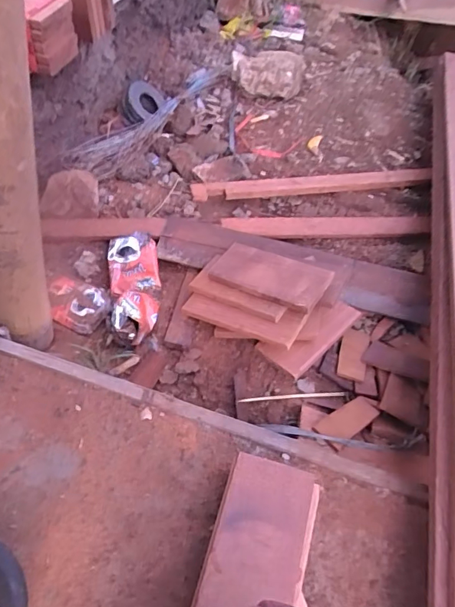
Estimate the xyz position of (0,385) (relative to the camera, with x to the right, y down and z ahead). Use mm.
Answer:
(-227, 81, 462)

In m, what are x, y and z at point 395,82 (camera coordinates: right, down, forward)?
(0.362, -0.476, 0.999)

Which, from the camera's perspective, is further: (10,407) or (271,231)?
(271,231)

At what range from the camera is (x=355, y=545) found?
0.398m

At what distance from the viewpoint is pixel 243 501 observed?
36.3cm

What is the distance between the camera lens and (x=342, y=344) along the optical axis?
1.874 ft

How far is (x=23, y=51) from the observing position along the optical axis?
0.288 meters

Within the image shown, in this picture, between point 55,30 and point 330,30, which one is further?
point 330,30

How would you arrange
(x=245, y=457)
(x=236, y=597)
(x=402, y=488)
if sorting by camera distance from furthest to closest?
1. (x=402, y=488)
2. (x=245, y=457)
3. (x=236, y=597)

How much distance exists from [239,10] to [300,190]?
69.4 centimetres

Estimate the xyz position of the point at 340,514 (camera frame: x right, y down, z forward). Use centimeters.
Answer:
(10.1, 18.8, 41.2)

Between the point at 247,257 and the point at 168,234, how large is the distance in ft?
0.453

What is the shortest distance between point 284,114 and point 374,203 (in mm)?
291

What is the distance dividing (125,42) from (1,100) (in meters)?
0.601

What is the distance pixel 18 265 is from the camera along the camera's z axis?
42.6 centimetres

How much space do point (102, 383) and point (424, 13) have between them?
1285mm

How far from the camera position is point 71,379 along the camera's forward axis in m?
0.465

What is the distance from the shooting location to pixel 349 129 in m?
0.856

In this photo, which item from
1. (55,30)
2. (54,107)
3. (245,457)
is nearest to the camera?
(245,457)

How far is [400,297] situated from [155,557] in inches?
16.90

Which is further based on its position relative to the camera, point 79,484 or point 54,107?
point 54,107

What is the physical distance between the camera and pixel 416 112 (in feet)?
2.963

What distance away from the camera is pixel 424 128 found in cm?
87.6
